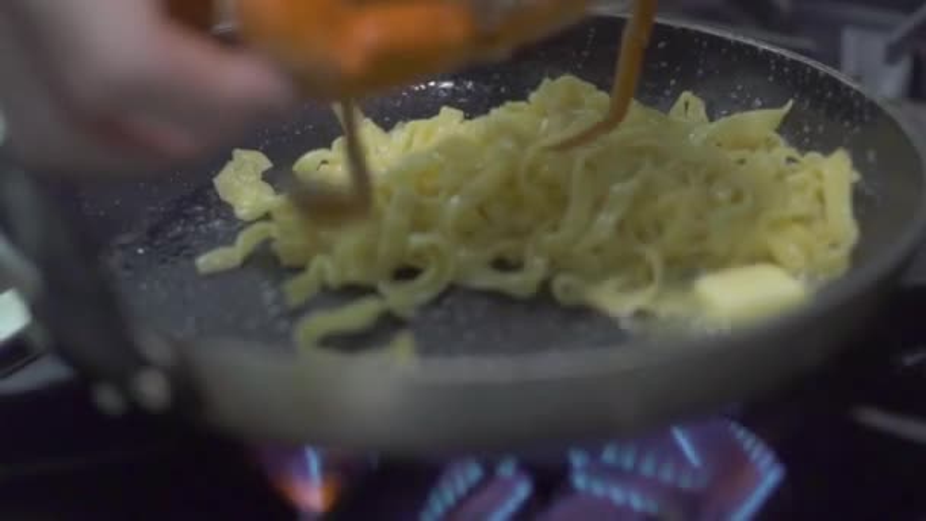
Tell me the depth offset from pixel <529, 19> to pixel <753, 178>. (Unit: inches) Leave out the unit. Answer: 3.9
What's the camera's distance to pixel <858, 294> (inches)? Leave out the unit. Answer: 17.6
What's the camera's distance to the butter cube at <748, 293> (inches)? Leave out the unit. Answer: 19.0
